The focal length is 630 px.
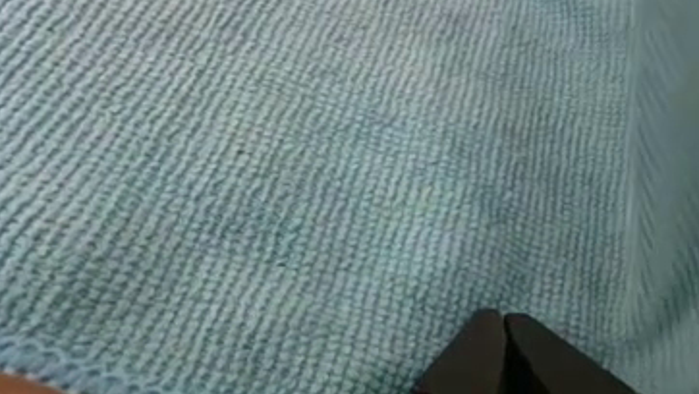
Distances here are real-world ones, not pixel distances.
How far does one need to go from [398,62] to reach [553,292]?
0.179 feet

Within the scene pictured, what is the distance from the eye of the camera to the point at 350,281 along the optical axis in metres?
0.101

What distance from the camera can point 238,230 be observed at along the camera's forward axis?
0.332 ft

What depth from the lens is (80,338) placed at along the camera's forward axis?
8.8 cm

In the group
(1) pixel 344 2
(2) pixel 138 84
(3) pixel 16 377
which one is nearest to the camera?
(3) pixel 16 377

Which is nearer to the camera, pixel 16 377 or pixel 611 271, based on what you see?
pixel 16 377

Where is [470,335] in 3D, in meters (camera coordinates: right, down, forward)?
(0.018, 0.021, 0.092)

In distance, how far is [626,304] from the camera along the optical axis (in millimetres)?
114

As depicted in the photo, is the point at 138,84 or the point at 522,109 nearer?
the point at 138,84

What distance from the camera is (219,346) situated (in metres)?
0.092

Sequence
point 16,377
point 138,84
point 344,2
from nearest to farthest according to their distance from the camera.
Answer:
point 16,377 → point 138,84 → point 344,2

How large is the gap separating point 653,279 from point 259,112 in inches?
3.18

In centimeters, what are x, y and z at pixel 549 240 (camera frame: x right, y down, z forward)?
(3.9, 0.8, 11.7)

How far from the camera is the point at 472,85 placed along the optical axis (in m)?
0.129

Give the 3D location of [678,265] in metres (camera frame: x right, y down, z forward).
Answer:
(0.064, 0.013, 0.113)

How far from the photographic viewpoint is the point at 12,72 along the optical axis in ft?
0.338

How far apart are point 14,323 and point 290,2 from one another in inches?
2.89

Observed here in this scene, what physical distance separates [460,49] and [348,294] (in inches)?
2.46

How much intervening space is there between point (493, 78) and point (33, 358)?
0.097 meters

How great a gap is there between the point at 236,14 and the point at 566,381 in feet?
0.285

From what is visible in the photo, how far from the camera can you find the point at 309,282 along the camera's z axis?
0.100 m

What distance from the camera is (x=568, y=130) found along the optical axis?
0.431ft
